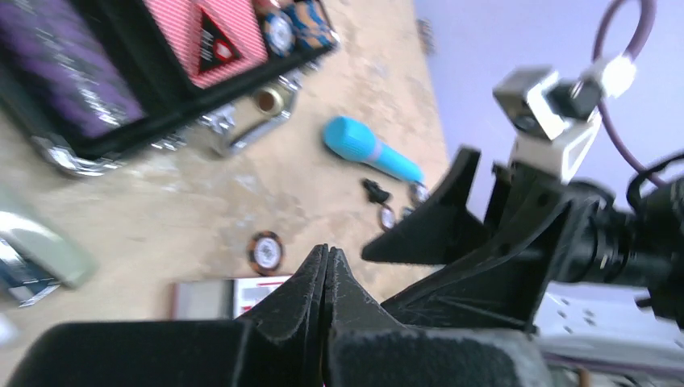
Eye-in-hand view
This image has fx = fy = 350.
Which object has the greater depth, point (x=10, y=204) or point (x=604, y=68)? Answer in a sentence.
Measured from the camera, the farther of point (x=10, y=204) and point (x=604, y=68) is point (x=604, y=68).
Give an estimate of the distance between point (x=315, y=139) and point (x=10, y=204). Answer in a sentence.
Going straight from point (x=315, y=139) to point (x=10, y=204) covers 0.267 metres.
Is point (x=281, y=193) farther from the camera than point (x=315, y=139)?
No.
